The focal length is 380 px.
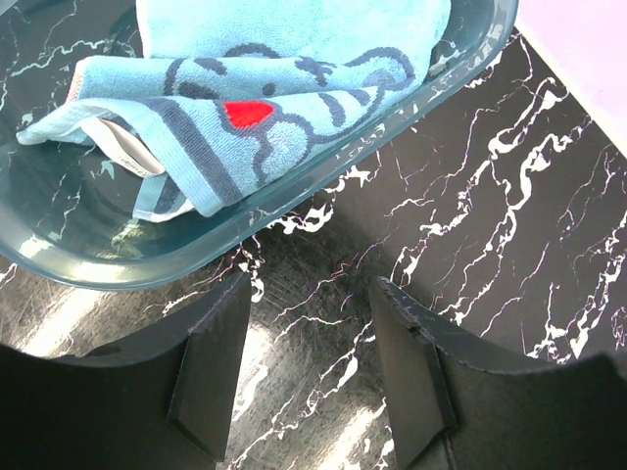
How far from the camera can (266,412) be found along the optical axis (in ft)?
0.949

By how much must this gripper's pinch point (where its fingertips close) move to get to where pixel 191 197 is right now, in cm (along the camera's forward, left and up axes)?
(5.1, 6.3, 4.1)

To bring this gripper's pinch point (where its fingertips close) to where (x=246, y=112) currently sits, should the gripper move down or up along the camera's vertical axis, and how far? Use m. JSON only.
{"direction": "up", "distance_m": 0.087}

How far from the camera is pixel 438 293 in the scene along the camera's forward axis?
1.077 ft

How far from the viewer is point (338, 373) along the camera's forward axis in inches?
11.98

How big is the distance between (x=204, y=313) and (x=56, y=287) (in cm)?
21.1

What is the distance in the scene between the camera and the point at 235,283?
13.2 centimetres

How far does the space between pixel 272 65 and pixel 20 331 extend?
239mm

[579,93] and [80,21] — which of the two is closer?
[80,21]

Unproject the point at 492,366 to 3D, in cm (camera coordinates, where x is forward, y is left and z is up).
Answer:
(6.7, -3.1, -2.3)

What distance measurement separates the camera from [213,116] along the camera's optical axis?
0.195 m

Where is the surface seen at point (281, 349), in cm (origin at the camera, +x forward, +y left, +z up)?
(29.2, 2.6, -8.5)

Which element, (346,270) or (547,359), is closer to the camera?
(346,270)

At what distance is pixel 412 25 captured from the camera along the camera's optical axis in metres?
0.259

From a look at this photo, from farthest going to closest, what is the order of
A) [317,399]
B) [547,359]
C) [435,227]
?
[547,359], [435,227], [317,399]

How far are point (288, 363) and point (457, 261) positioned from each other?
0.552ft

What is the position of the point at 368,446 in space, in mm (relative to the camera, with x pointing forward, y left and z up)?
(311, -44, -170)

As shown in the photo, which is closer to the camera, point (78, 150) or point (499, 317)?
point (78, 150)

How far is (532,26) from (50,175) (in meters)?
0.415

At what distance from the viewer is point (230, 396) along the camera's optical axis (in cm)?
12.2

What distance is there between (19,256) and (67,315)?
8.9cm

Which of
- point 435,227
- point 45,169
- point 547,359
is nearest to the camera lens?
point 45,169

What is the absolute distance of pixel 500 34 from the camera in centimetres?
25.1

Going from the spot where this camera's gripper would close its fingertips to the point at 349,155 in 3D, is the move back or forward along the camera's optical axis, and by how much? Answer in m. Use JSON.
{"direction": "forward", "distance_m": 0.074}

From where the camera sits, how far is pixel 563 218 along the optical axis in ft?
1.197

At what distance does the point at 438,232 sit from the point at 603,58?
208mm

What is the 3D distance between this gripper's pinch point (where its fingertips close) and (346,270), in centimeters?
16.0
